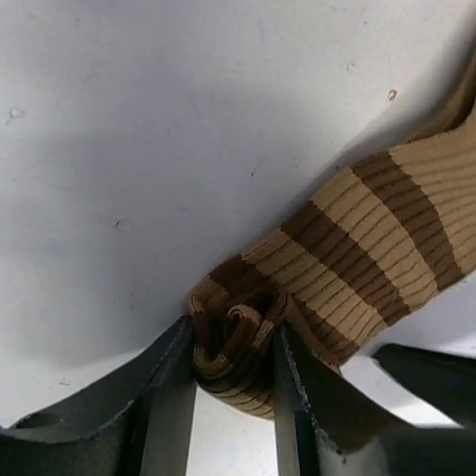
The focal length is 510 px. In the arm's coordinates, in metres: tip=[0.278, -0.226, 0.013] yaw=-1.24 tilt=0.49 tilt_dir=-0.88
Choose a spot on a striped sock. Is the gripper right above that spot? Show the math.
Striped sock: at (237, 335)
Going straight down, the gripper lands at: (234, 327)
Offset right in the image ≈ -0.001 m
Offset up in the image ≈ 0.003 m
Image right, in the arm's axes = (cos(yaw), sin(yaw)) = (cos(-1.24), sin(-1.24)) = (0.325, -0.946)
Image up, in the arm's axes = (-sin(yaw), cos(yaw)) = (0.946, 0.325)
Move = offset right × image right + offset up × image up = -0.001 × (0.325, -0.946) + 0.003 × (0.946, 0.325) = (0.003, 0.002) m
Goal = tip + move = (0.278, -0.226) + (0.003, 0.002) = (0.281, -0.224) m
Distance to move = √(0.003² + 0.002²) = 0.004 m
Lined up (within 0.02 m)? 0.004 < 0.02, so yes
